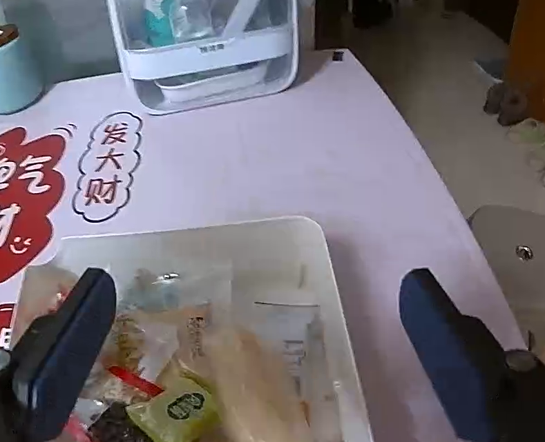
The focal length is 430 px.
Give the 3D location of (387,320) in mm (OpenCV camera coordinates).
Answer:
(104, 93, 370)

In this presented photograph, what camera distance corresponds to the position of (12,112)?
62.0cm

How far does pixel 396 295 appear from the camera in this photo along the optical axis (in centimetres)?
38.6

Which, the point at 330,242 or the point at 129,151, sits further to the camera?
the point at 129,151

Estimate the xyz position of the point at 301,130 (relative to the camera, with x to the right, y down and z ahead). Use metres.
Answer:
(0.039, -0.121, 0.558)

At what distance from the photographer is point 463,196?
1.466 m

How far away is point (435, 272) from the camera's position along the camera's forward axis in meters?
0.400

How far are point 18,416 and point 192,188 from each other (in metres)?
0.432

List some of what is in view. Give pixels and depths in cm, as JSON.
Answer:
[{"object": "tray", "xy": [318, 236], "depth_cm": 32.7}]

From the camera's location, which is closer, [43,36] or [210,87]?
[210,87]

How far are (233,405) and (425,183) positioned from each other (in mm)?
338

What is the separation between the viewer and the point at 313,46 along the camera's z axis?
70.5 cm

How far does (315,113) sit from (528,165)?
1.427m

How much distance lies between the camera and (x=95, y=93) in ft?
2.122

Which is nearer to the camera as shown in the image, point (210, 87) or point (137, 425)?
point (137, 425)

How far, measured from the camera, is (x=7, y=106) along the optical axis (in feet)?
1.992

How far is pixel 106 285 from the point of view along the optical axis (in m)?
0.113

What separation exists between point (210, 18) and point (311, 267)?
362 mm
